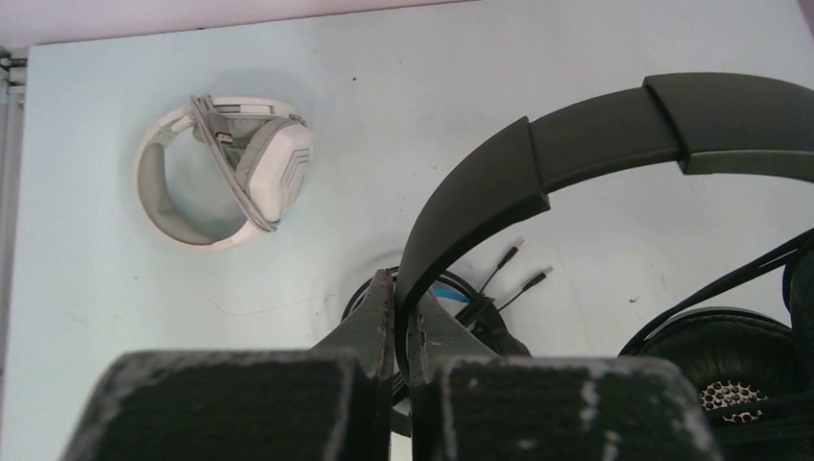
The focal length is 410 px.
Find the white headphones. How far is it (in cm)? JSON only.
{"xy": [255, 134], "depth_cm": 43.2}
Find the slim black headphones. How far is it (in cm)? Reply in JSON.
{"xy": [716, 122], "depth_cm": 7.3}
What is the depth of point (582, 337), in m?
0.491
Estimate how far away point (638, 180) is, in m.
0.539
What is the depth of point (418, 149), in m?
0.540
